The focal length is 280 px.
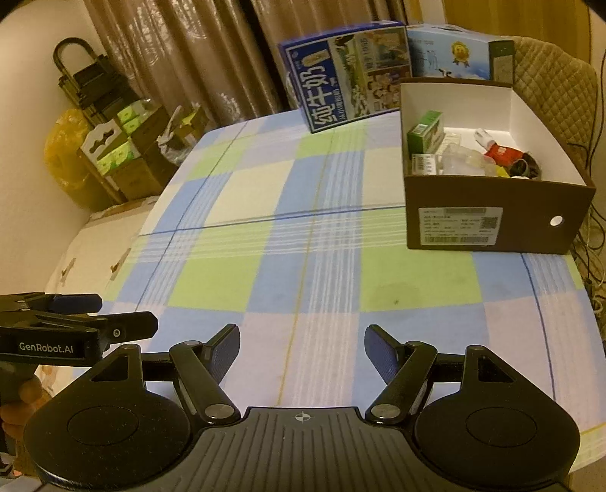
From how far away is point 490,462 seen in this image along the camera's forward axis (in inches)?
1.39

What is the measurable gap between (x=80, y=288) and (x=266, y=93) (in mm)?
1460

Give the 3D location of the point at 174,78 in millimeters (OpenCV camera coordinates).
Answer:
(-831, -1199, 1433)

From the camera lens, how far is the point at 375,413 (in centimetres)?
5.7

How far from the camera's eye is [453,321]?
27.5 centimetres

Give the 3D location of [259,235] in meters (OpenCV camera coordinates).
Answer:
(-0.069, -0.044, 0.452)

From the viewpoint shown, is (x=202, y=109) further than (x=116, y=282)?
Yes

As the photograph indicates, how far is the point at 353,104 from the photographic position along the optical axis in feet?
1.878

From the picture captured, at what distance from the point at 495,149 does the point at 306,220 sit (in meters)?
0.360

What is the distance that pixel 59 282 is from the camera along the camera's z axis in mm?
1151

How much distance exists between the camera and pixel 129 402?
0.053m

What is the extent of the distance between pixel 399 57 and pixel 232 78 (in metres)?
1.346

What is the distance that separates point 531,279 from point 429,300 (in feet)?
0.474

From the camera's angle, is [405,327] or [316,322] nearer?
[405,327]

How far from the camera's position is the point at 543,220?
0.240 metres

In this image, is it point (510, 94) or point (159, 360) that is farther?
point (510, 94)

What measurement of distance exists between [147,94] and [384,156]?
193.6 centimetres

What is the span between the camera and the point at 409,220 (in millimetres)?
314

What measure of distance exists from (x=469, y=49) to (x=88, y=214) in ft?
6.749

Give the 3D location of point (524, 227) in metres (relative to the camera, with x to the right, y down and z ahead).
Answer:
(0.263, -0.042, 0.260)

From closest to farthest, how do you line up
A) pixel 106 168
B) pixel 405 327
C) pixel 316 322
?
pixel 405 327 → pixel 316 322 → pixel 106 168

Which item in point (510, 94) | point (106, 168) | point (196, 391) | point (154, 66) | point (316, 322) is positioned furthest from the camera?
point (154, 66)

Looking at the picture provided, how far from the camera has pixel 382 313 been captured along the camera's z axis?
0.310 m
